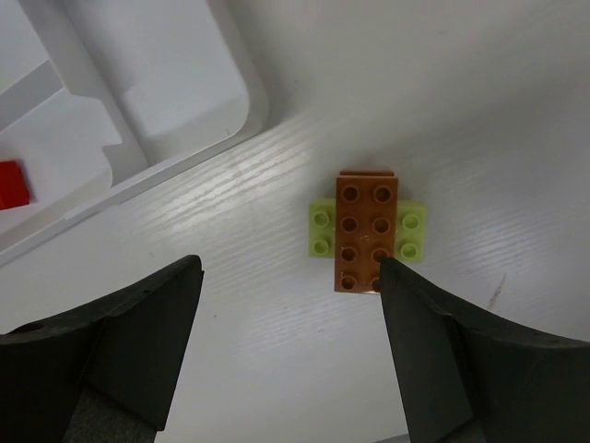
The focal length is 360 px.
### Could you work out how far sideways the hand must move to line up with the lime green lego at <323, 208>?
Right: 0.6 inches

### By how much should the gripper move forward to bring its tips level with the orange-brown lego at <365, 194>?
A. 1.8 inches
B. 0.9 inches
A.

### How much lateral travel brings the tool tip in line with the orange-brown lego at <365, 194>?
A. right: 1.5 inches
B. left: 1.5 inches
A.

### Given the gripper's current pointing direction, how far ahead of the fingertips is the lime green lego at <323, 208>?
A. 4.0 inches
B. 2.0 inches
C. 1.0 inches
B.

